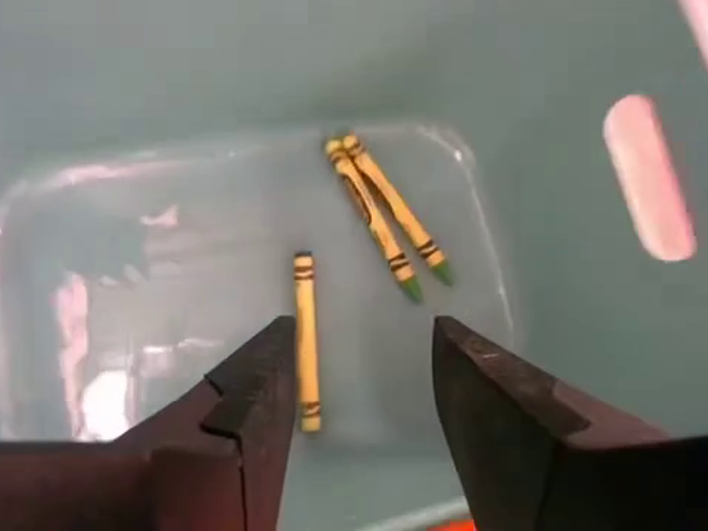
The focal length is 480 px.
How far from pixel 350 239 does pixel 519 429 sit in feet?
0.564

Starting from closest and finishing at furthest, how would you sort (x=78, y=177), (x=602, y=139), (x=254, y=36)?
(x=254, y=36) < (x=602, y=139) < (x=78, y=177)

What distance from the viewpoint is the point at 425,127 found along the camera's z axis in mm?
248

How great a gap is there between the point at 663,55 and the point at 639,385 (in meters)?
0.117

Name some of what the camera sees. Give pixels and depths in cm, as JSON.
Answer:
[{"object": "pale teal bin", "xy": [570, 297], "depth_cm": 21.8}]

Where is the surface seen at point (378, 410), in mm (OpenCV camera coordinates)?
(11, 67, 222)

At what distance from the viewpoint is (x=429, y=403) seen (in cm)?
22.7

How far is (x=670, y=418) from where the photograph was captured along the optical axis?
0.168m

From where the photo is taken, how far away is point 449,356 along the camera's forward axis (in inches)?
3.71

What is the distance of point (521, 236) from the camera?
0.781ft

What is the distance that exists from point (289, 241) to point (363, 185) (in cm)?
4.5

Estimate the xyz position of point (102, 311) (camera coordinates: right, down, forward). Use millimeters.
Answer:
(-111, 21, 206)

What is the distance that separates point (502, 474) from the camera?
0.248 ft

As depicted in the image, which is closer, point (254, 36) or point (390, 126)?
point (254, 36)

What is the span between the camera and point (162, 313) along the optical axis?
211mm

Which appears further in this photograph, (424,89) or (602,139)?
(424,89)

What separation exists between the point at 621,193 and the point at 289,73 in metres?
0.137

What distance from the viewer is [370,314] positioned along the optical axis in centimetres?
23.1
